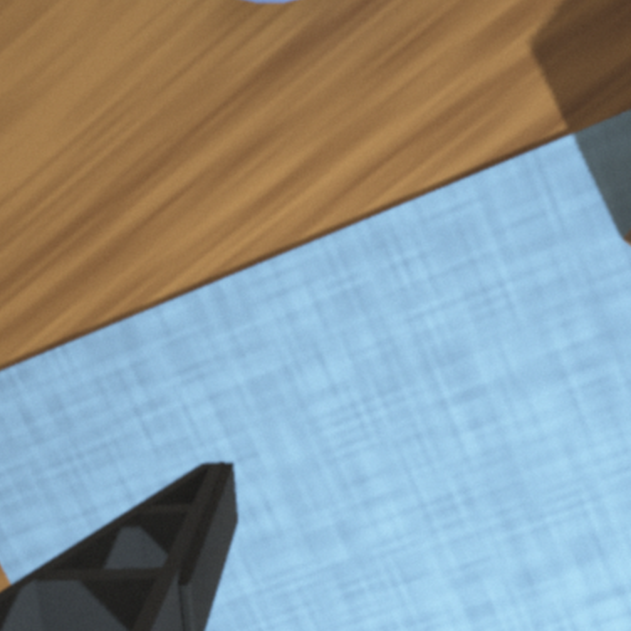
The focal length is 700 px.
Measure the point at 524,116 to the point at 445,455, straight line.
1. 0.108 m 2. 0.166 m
1. 0.108 m
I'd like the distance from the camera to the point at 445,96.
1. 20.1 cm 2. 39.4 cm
1. 20.1 cm
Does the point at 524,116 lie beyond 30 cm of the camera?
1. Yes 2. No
2. No
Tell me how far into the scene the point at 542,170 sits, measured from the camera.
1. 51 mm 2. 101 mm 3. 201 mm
3. 201 mm
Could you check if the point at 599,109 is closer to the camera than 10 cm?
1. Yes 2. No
2. No
